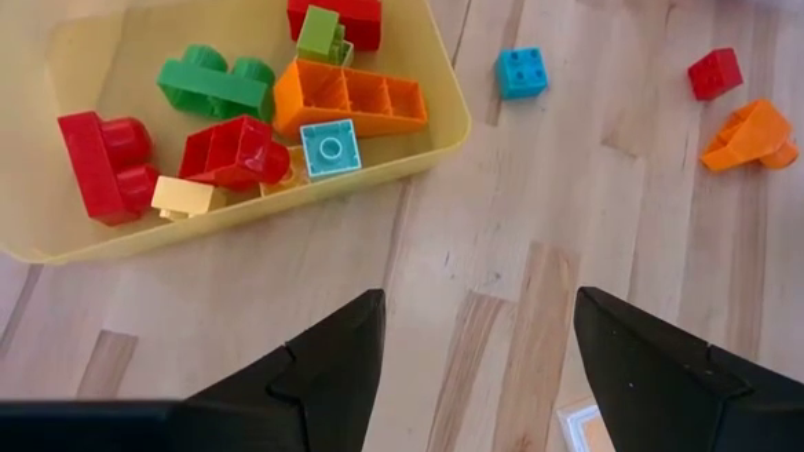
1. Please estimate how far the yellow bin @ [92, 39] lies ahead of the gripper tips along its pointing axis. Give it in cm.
23.2 centimeters ahead.
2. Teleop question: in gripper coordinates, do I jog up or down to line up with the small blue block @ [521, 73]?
Move the gripper up.
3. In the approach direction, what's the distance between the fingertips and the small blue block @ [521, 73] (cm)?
Around 26.2 centimeters to go.
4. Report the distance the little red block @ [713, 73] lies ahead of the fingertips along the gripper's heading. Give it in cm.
Roughly 29.8 centimeters ahead of the tips.
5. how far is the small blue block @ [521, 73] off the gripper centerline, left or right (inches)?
Something like 1.9 inches to the right.
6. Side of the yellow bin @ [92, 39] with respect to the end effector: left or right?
Left, I think.
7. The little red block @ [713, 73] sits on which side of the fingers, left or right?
Right, as far as I can tell.
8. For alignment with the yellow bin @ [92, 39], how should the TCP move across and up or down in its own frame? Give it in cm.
It's 25.3 centimeters to the left and 7.4 centimeters up in the gripper's frame.
